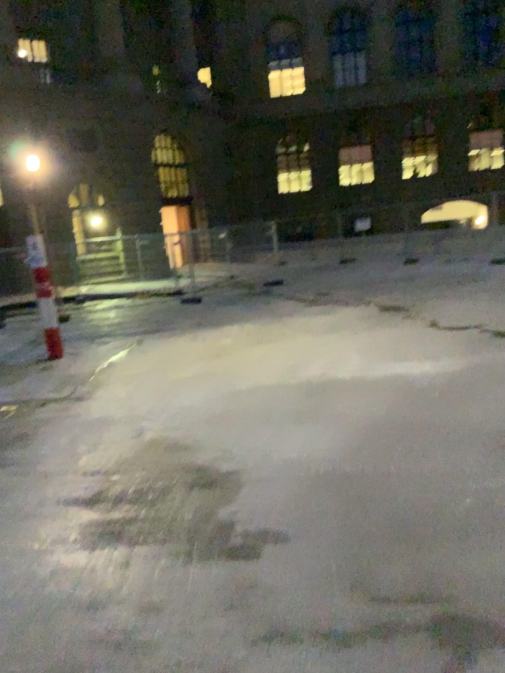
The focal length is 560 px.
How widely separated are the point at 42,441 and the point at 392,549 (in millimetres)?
3250

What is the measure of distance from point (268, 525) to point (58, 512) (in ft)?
4.58

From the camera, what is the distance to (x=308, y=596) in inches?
99.0

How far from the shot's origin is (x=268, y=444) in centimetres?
436

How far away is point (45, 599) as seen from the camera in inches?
106

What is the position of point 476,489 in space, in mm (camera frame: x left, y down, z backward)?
(-1338, 952, -3338)

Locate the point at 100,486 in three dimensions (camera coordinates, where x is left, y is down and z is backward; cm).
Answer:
(105, 110, -391)

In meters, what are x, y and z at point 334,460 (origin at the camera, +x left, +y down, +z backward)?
(-0.58, 0.92, -3.96)

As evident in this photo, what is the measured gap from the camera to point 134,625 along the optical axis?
2445 millimetres

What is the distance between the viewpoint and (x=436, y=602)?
7.84 feet

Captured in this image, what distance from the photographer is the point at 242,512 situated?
3348 millimetres

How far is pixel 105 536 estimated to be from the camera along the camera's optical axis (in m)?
3.23

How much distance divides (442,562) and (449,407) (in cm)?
229

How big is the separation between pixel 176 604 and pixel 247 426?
7.57 feet

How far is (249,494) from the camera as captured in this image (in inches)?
141

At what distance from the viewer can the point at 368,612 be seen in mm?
2371
